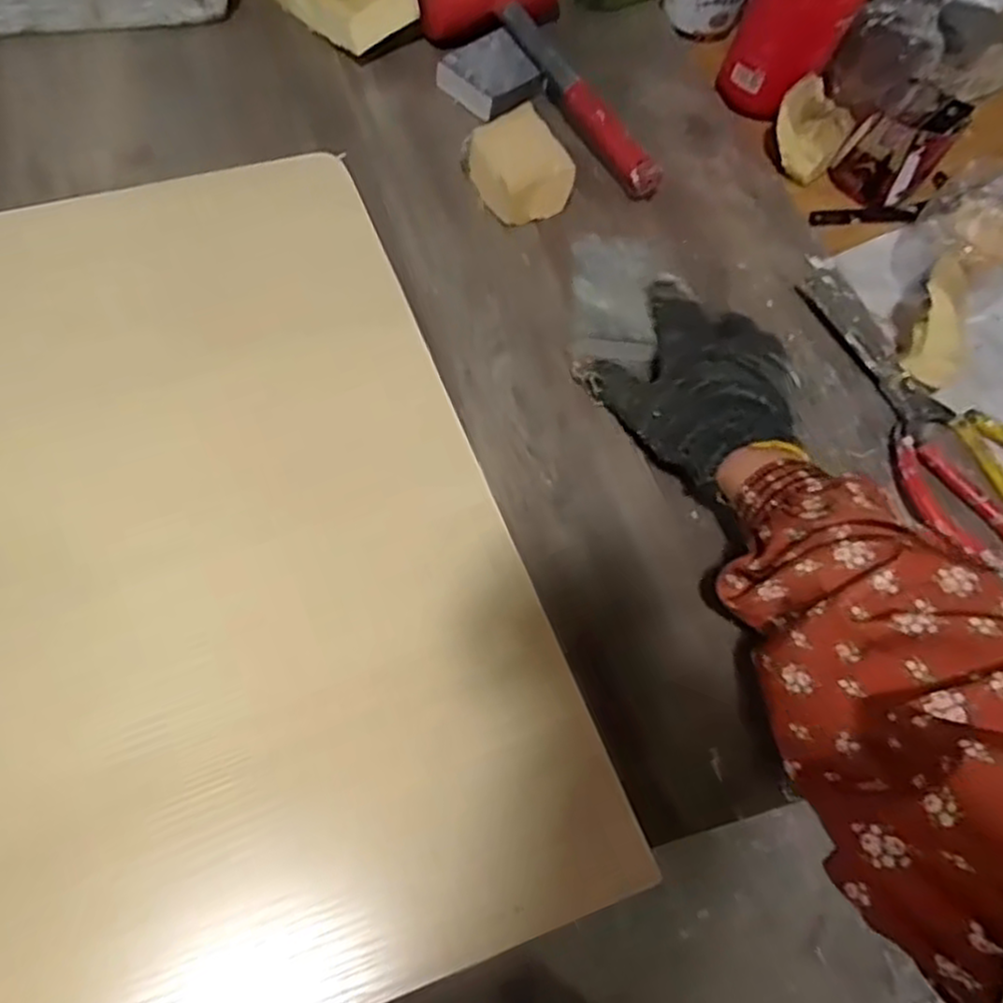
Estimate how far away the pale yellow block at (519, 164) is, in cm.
56.2
